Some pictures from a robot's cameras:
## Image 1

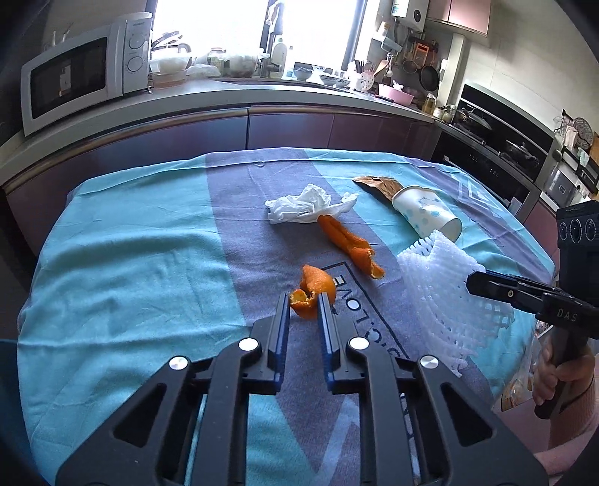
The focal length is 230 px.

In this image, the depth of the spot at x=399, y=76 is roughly 142.0 cm.
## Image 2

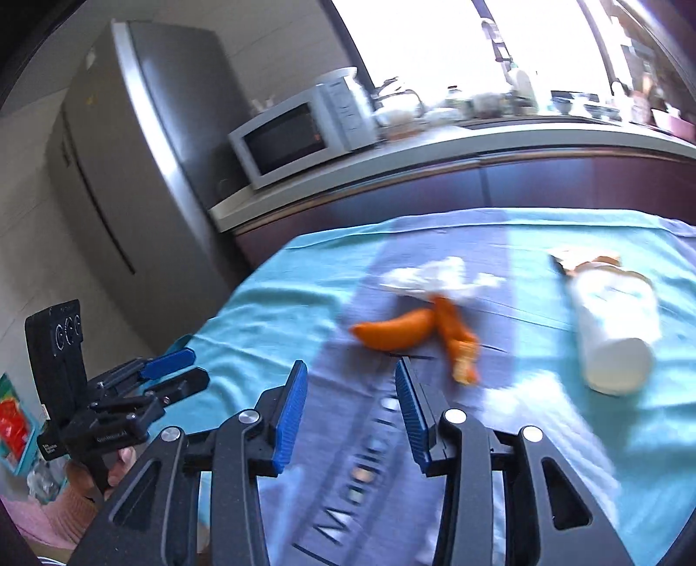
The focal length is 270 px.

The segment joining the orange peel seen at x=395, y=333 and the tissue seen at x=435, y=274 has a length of 6.3 cm.
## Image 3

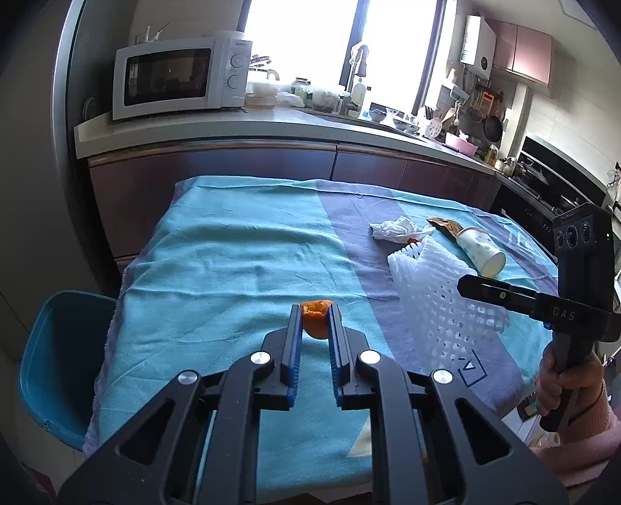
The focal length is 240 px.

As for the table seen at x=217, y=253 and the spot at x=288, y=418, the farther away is the table seen at x=217, y=253.
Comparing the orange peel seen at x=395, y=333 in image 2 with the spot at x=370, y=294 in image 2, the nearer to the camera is the orange peel seen at x=395, y=333 in image 2.
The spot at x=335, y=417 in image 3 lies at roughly 14.3 cm from the camera.
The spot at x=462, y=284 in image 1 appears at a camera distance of 14.6 cm.
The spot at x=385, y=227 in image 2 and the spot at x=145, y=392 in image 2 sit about 36.5 cm from each other.
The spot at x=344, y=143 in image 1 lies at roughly 85.8 cm from the camera.
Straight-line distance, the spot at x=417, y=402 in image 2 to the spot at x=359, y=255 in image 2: 29.4 cm.
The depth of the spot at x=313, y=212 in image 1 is 22.9 cm.
